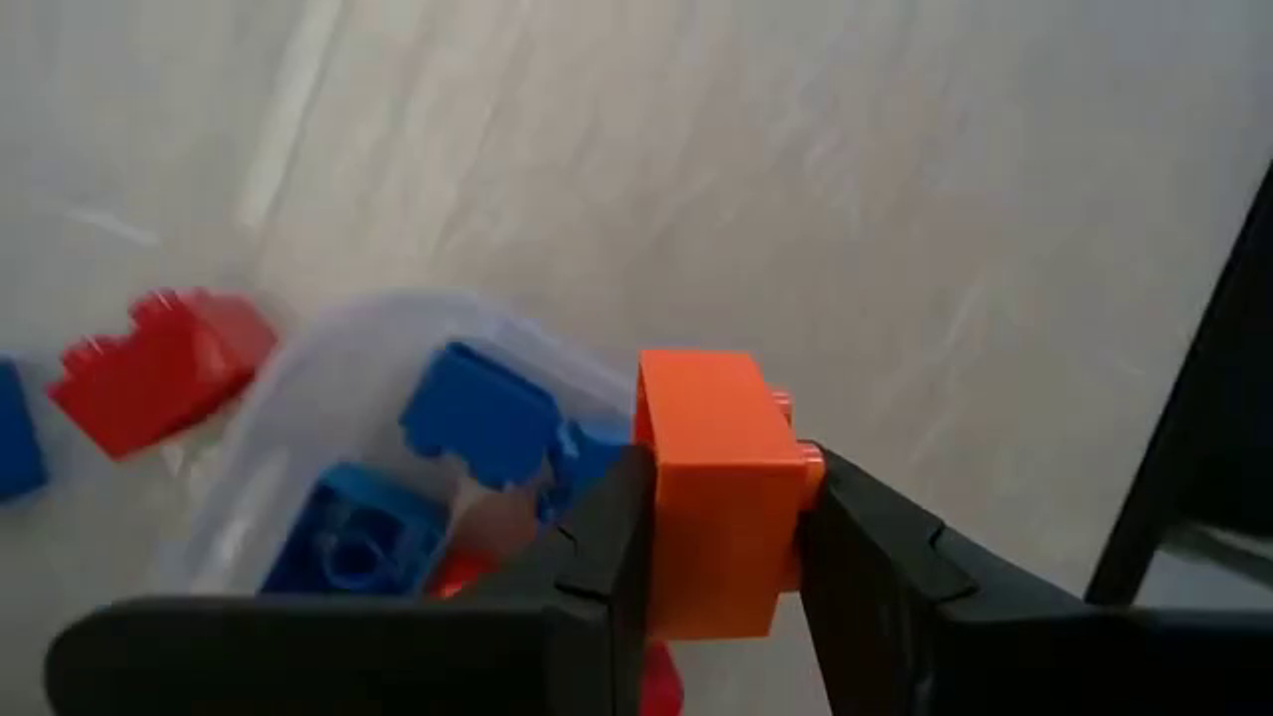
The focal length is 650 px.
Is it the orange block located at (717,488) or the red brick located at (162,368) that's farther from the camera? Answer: In this photo, of the orange block located at (717,488) and the red brick located at (162,368), the more distant one is the red brick.
